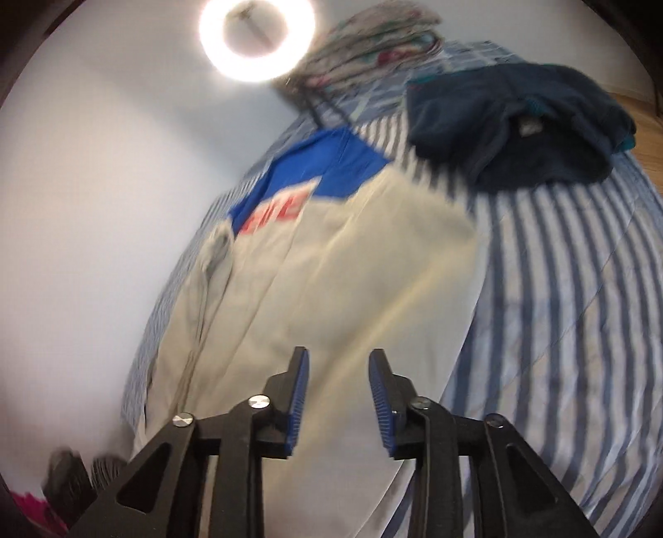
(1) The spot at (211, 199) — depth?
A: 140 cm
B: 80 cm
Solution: B
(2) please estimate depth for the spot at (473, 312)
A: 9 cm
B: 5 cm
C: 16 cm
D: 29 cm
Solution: C
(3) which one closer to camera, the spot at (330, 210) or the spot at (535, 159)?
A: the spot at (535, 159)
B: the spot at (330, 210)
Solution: A
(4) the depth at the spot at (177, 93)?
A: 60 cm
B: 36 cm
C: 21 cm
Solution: A
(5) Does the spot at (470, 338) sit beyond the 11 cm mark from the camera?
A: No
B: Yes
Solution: B
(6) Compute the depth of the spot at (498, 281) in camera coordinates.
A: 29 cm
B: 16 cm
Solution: B
